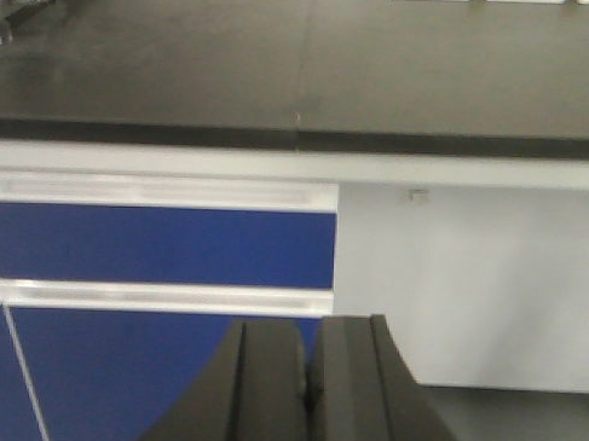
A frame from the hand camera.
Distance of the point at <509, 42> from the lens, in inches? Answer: The point at <509, 42> sits 32.0 in from the camera.
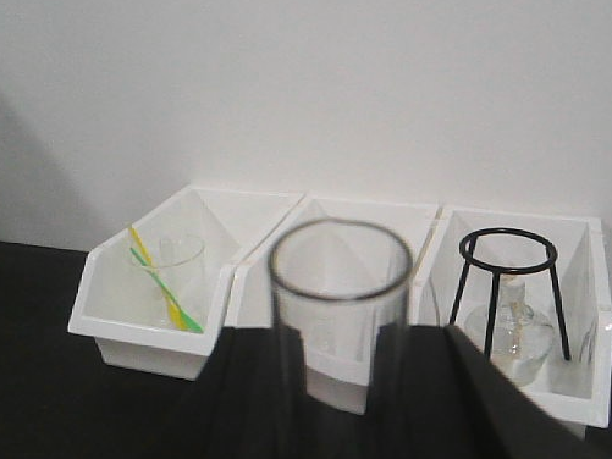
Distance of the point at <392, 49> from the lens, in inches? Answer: The point at <392, 49> sits 24.0 in from the camera.
